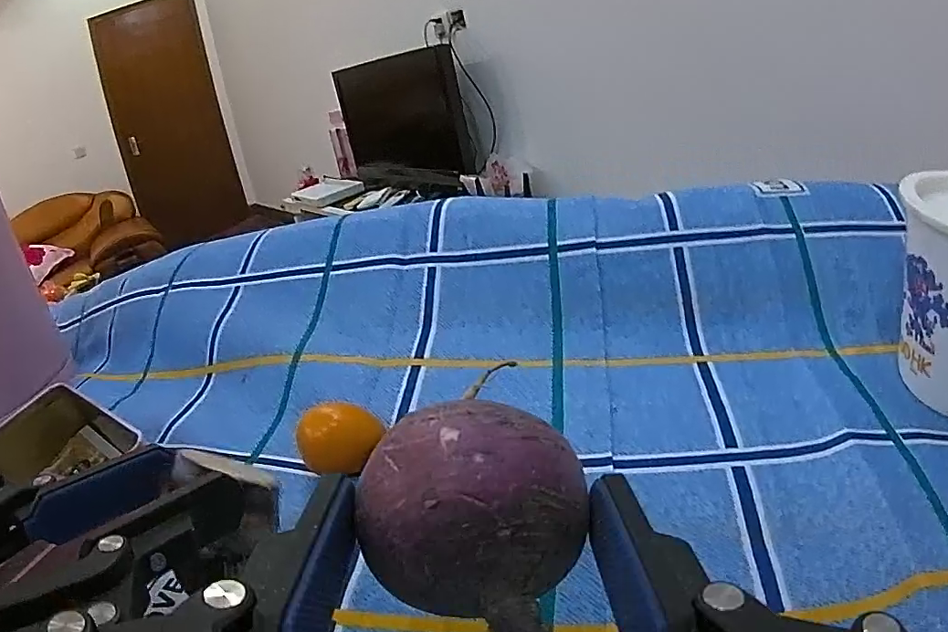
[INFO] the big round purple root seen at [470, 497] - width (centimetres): 5
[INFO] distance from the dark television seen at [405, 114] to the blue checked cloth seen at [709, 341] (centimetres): 182
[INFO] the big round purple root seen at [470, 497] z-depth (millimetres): 101
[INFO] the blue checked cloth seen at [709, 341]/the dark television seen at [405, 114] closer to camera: blue checked cloth
